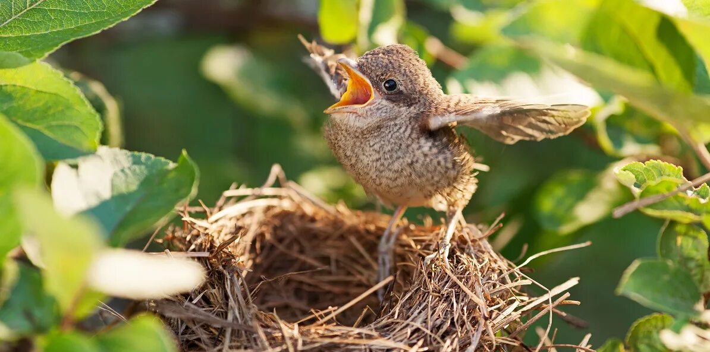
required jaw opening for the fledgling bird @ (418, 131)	6.7 centimetres
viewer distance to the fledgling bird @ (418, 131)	26.9 centimetres
